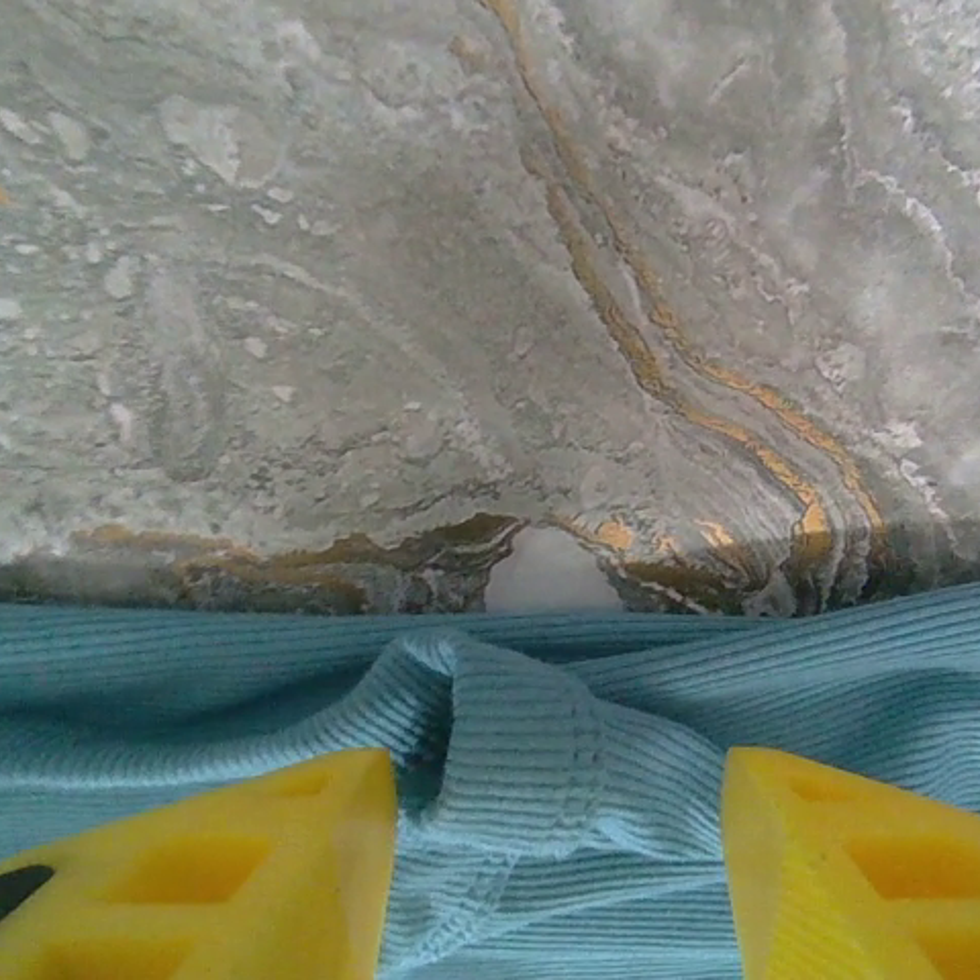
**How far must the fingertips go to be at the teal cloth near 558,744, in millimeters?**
10 mm

